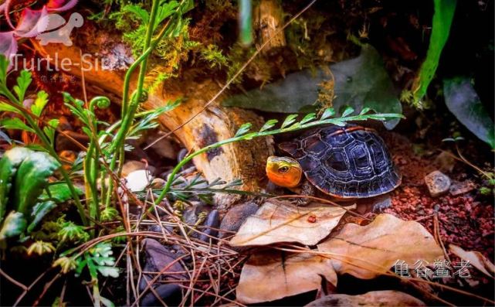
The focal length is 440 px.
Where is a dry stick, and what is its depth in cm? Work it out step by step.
Position in the image: (439, 236)
Endpoints: (435, 213), (449, 261)
Size in the image = sqrt((449 - 435)^2 + (261 - 213)^2) = 50 px
Real size: about 4.4 cm
Depth = focal length * real size / size in the image = 440 * 4.4 / 50 = 38.7 cm
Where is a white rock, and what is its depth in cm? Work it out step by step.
Position in the image: (134, 167)
Endpoints: (122, 168), (154, 167)
Size in the image = sqrt((154 - 122)^2 + (168 - 167)^2) = 32 px
Real size: about 3.7 cm
Depth = focal length * real size / size in the image = 440 * 3.7 / 32 = 50.9 cm
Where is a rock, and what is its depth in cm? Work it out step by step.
Position in the image: (160, 264)
Endpoints: (143, 240), (172, 280)
Size in the image = sqrt((172 - 143)^2 + (280 - 240)^2) = 49 px
Real size: about 4.0 cm
Depth = focal length * real size / size in the image = 440 * 4.0 / 49 = 35.9 cm
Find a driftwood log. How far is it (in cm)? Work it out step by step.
Position in the image: (191, 106)
Endpoints: (33, 41), (262, 168)
Size in the image = sqrt((262 - 33)^2 + (168 - 41)^2) = 262 px
Real size: about 28.4 cm
Depth = focal length * real size / size in the image = 440 * 28.4 / 262 = 47.7 cm
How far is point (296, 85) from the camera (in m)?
0.496
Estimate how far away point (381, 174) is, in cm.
48.6
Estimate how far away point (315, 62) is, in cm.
50.2
